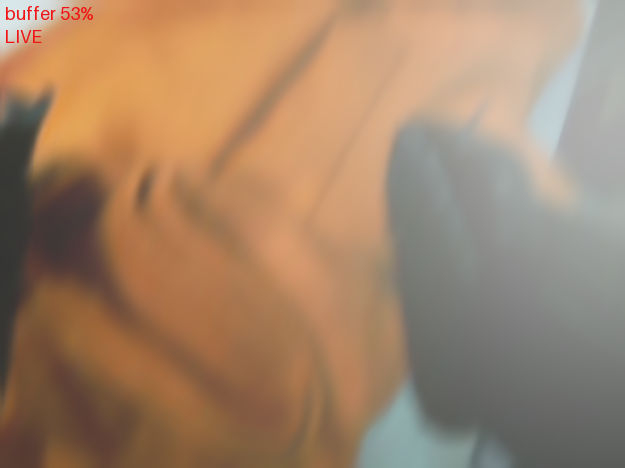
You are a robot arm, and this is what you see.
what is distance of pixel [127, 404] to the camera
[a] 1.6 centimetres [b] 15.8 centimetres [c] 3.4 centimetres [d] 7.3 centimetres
[b]
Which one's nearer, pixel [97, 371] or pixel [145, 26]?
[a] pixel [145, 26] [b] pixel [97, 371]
[b]
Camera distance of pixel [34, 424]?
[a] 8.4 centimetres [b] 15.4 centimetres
[b]
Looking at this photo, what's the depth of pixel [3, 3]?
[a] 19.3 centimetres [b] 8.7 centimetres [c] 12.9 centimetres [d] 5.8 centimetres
[a]
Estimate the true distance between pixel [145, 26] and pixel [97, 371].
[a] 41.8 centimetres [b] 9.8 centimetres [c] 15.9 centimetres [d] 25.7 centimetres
[b]
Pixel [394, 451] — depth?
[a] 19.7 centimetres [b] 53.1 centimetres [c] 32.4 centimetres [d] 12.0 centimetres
[a]
